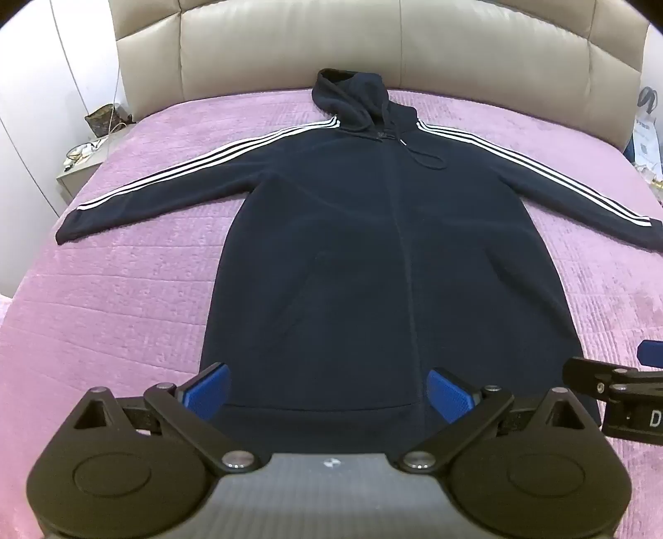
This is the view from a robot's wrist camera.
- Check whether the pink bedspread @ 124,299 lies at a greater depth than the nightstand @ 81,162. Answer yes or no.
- No.
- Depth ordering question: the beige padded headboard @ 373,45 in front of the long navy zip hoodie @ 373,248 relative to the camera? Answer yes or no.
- No.
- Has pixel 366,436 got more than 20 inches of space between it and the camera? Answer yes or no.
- No.
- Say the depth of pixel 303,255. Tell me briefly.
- The distance from the camera to pixel 303,255 is 41.1 centimeters.
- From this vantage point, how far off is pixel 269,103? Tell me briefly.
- Measured from the camera, pixel 269,103 is 74.9 centimeters away.
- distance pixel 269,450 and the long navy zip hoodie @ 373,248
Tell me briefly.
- As the crow flies, pixel 269,450 to the long navy zip hoodie @ 373,248 is 28.0 centimeters.
